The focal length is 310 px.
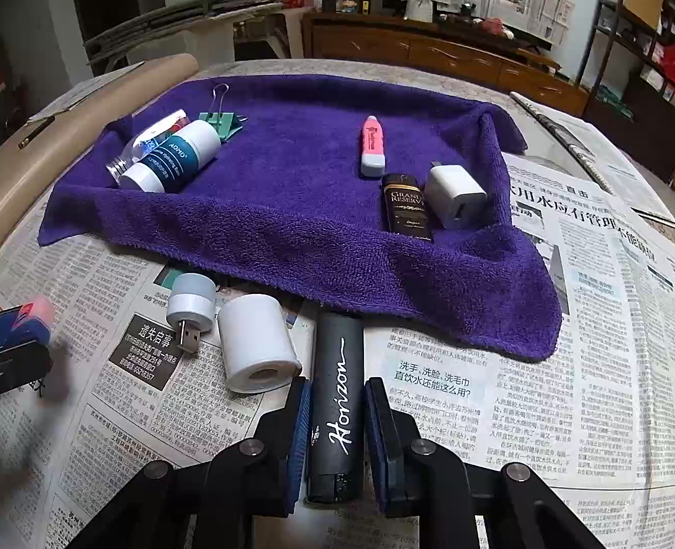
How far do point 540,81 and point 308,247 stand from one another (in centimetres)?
210.2

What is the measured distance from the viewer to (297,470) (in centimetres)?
7.6

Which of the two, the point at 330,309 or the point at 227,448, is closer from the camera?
the point at 227,448

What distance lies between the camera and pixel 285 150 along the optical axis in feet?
0.740

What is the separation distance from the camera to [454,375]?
0.127m

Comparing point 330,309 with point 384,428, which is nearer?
point 384,428

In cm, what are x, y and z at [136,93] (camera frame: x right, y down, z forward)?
(-30.0, -28.6, 34.6)

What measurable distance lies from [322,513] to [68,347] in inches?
6.48

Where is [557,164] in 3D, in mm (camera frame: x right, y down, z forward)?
(230, -124, 257)

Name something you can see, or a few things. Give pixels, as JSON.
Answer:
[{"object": "purple towel", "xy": [290, 205]}]

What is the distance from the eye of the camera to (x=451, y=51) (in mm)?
1437

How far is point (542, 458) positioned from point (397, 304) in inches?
3.93

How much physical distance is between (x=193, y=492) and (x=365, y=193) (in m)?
0.180

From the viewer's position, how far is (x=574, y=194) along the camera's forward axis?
0.217 m

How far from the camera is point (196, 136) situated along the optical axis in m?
0.193

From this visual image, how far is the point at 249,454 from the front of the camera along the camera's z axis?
69 millimetres

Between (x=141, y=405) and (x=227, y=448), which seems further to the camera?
(x=141, y=405)

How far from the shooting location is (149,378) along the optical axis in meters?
0.123
